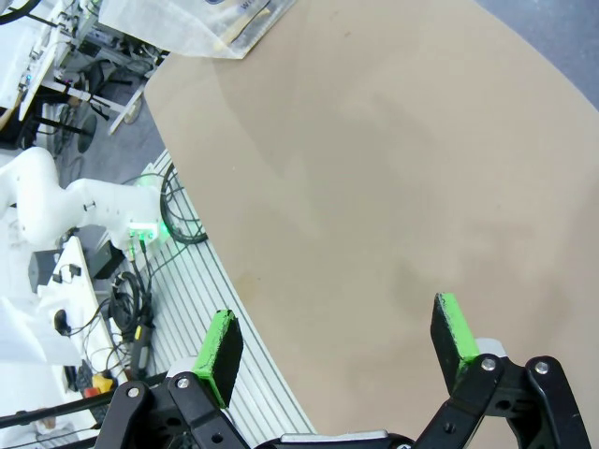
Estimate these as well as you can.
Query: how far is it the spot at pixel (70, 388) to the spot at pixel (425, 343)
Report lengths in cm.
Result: 94.7cm
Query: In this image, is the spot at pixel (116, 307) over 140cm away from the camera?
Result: no
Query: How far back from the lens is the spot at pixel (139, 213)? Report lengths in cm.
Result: 71.5cm
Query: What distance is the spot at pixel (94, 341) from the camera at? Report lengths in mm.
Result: 712mm
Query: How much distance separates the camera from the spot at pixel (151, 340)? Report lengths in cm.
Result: 67.0cm
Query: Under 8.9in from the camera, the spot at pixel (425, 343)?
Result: no
